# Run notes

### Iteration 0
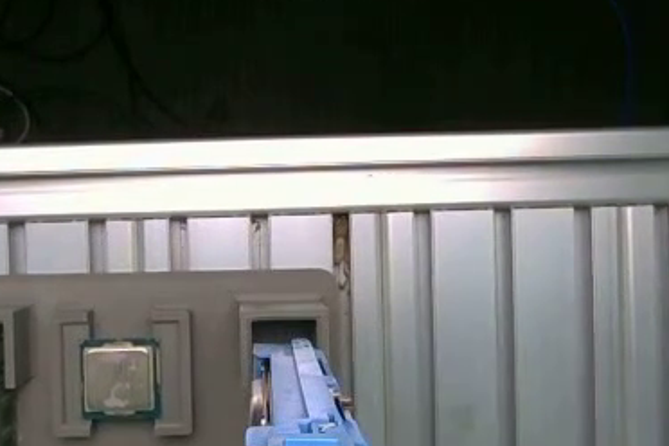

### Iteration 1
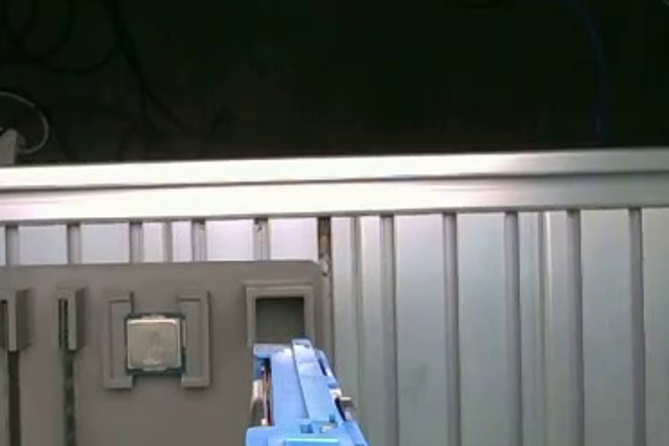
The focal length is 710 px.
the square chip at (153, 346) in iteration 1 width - 34 mm
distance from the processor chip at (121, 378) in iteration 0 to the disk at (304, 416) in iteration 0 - 172 mm
